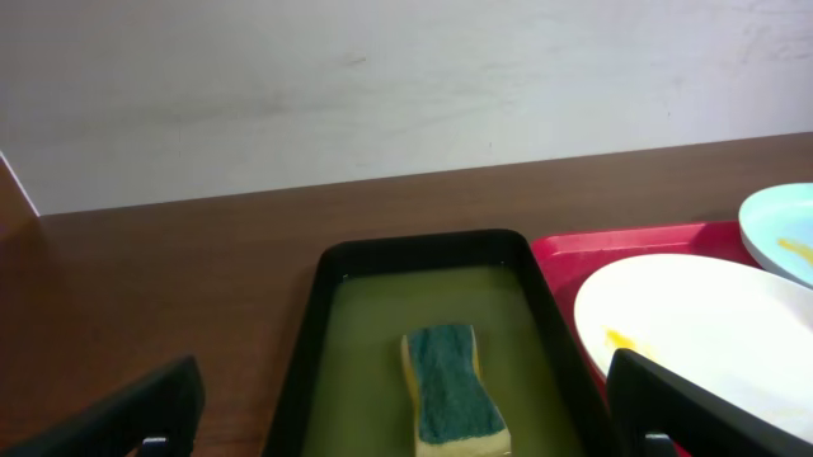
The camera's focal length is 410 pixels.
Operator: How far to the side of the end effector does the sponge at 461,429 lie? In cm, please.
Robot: right 3.1 cm
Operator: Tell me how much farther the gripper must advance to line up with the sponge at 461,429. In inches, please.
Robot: 3.4 in
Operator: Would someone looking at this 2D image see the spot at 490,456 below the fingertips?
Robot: yes
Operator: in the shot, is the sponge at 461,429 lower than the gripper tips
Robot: yes
